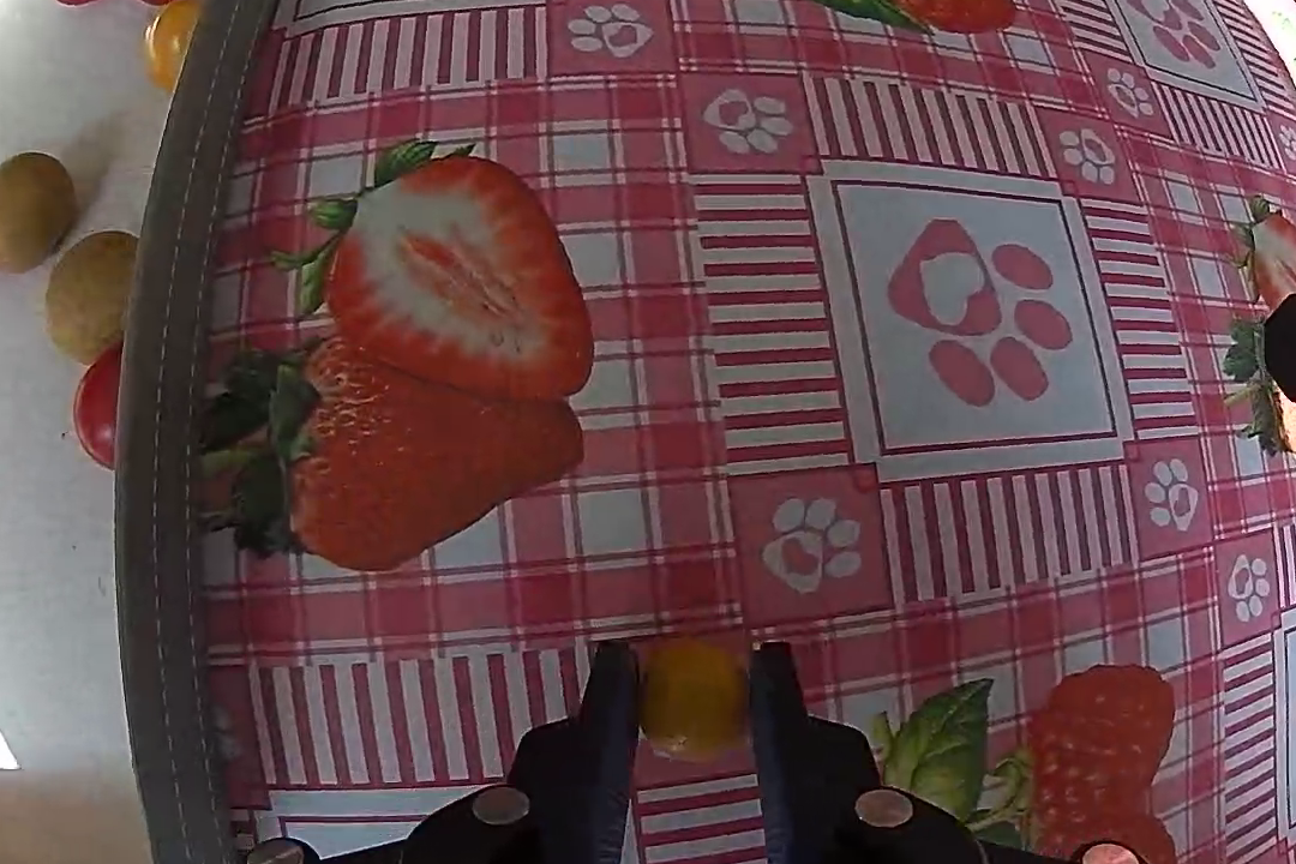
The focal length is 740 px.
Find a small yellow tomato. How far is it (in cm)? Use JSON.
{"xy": [691, 713], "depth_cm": 11.7}
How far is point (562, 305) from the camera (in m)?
0.140
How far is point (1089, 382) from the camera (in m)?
0.158
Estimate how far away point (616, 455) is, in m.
0.137
